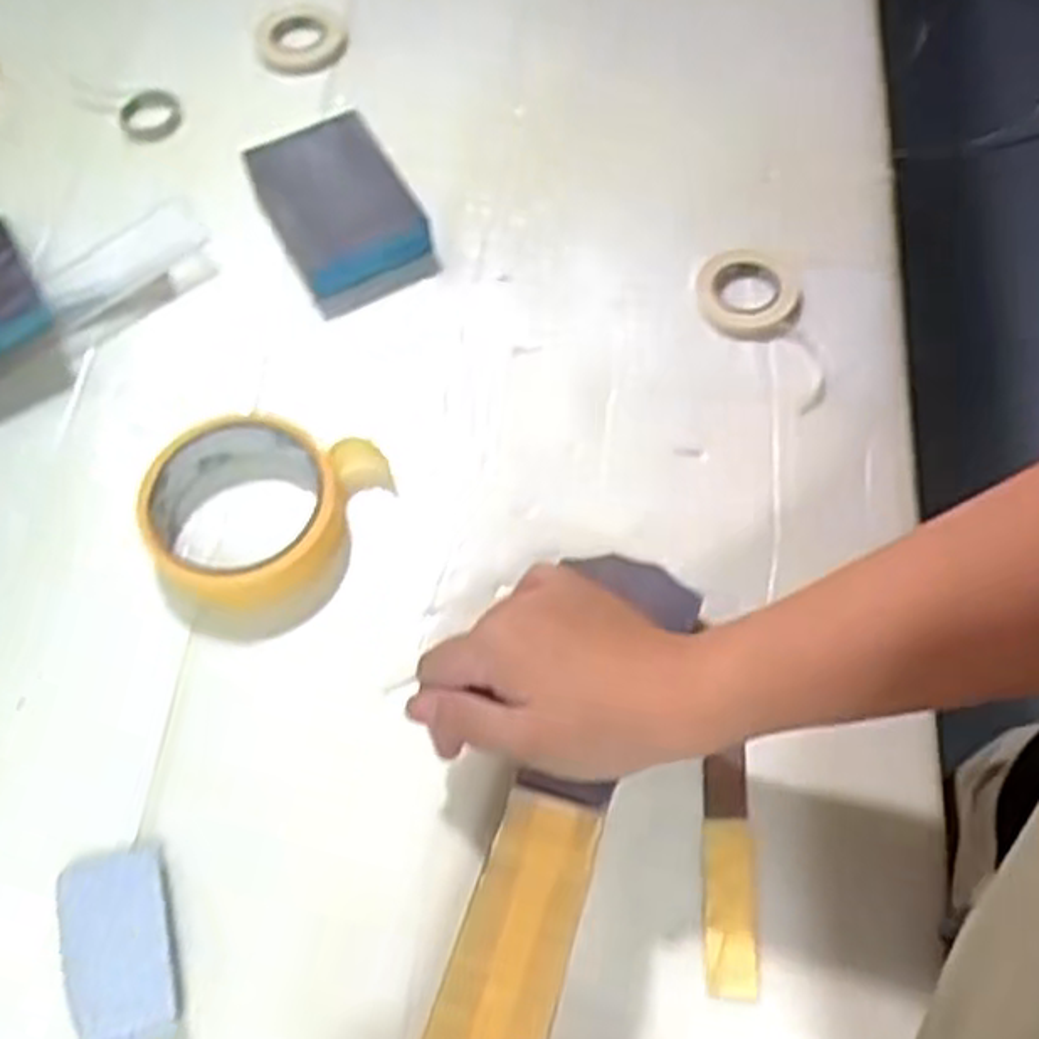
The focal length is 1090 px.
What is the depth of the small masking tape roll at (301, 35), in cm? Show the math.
Opposite edges: (254, 38), (349, 38)
Physical size ≈ 5.7 cm
Size in the image = 349 − 254 = 95 px
Distance = focal length × physical size ÷ size in the image = 1090 × 5.7 ÷ 95 = 65.4 cm
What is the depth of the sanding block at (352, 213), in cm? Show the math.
Opposite edges: (301, 129), (385, 295)
Physical size ≈ 10.0 cm
Size in the image = √((385 − 301)² + (295 − 129)²) = 186 px
Distance = focal length × physical size ÷ size in the image = 1090 × 10.0 ÷ 186 = 58.6 cm
